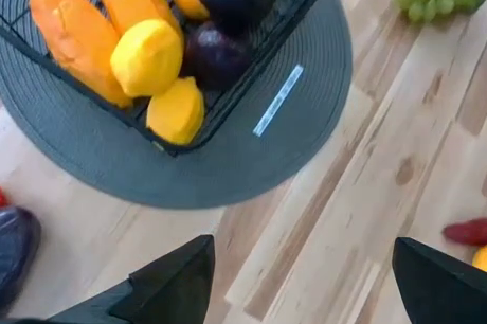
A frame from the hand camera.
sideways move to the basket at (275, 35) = 0.016 metres to the left
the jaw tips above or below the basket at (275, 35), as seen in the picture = below
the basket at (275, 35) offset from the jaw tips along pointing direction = 0.326 metres
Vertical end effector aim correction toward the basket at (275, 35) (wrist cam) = up
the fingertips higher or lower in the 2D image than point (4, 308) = higher
